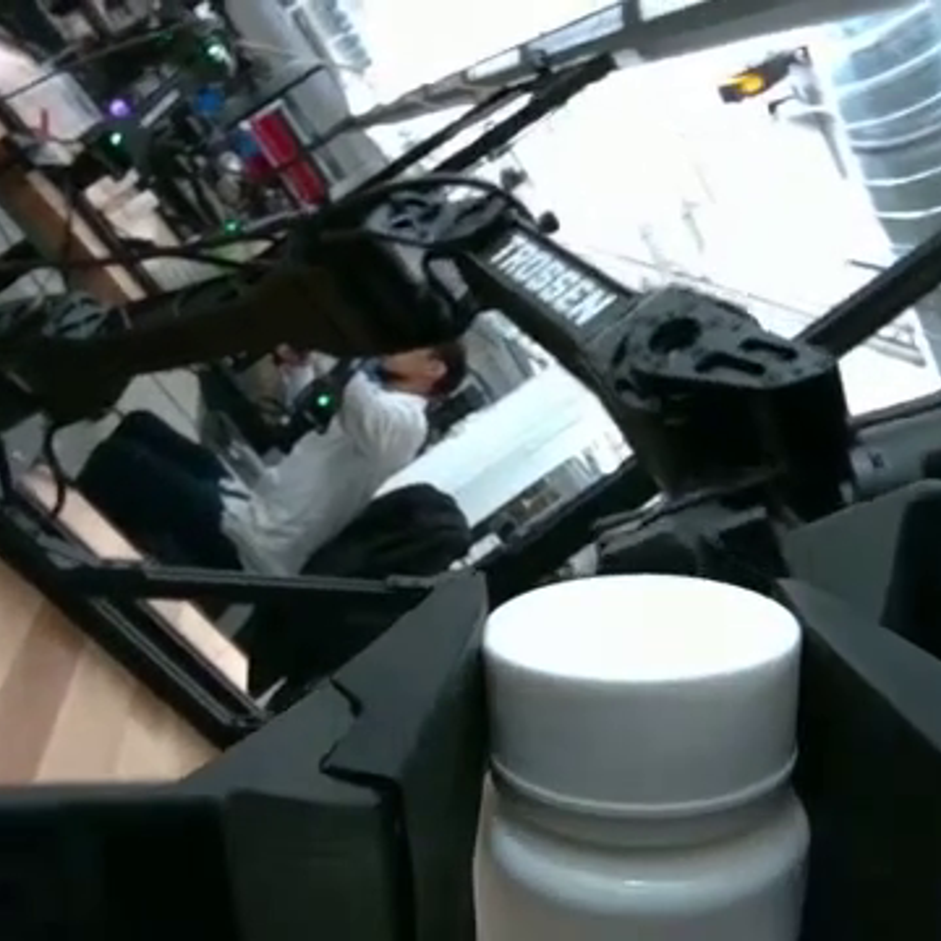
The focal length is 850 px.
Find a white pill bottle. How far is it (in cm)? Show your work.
Pixel: (639, 746)
Opposite edges: (490, 758), (795, 758)
Span in the image = 795 - 490 = 305 px
Actual span ~ 3.2 cm
Distance = focal length * actual span / span in the image = 850 * 3.2 / 305 = 8.9 cm
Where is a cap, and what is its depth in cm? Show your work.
Pixel: (644, 693)
Opposite edges: (490, 696), (795, 696)
Span in the image = 795 - 490 = 305 px
Actual span ~ 3.2 cm
Distance = focal length * actual span / span in the image = 850 * 3.2 / 305 = 8.9 cm
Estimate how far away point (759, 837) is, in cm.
8.6
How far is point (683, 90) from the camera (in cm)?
399.8
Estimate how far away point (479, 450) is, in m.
4.511
